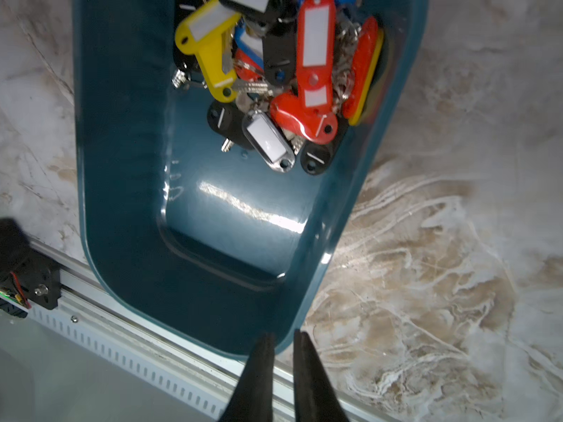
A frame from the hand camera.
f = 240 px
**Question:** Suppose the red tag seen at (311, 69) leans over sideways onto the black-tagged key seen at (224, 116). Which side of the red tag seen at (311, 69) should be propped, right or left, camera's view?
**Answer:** Left.

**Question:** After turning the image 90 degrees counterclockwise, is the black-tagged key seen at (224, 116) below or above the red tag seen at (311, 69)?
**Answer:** Below.

